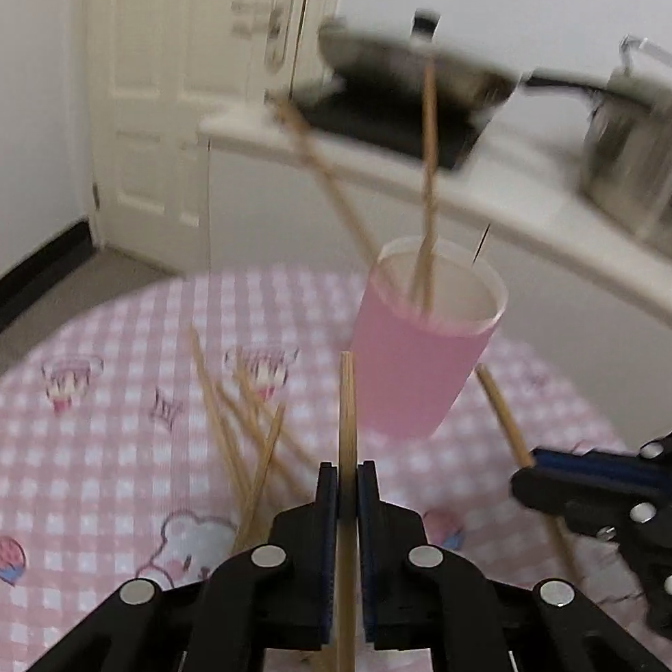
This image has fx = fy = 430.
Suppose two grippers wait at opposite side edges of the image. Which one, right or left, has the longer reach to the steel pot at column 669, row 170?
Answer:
left
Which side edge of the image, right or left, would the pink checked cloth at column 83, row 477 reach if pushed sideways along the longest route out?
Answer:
right
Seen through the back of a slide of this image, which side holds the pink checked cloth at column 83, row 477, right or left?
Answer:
right
